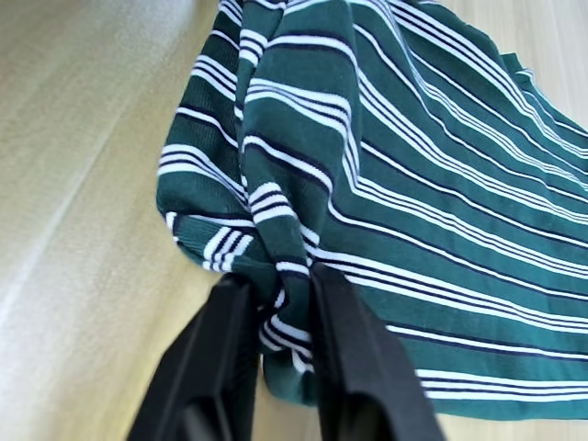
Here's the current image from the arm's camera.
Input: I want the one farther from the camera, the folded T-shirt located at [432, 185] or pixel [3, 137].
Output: The folded T-shirt located at [432, 185] lies farther out.
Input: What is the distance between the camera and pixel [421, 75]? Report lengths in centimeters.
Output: Around 16.0 centimeters.
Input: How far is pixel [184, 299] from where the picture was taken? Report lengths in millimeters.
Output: The depth is 106 millimeters.
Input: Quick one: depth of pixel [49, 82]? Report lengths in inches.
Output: The camera is 4.1 inches from pixel [49, 82].
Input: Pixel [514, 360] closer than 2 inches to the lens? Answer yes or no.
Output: no
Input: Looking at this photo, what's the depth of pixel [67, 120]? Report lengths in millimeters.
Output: Its depth is about 105 millimeters.
